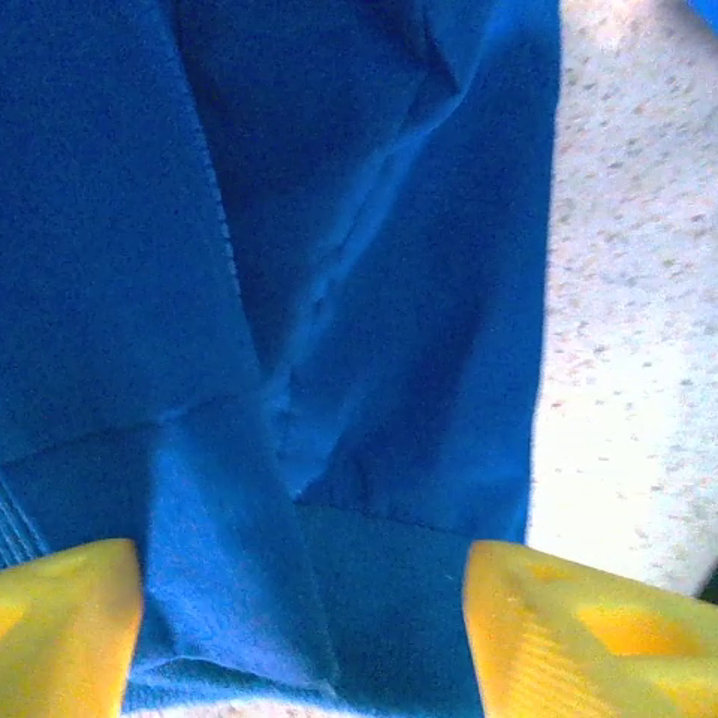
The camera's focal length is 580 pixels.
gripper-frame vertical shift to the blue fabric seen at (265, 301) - 0.026 m up
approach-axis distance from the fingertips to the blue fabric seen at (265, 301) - 0.051 m
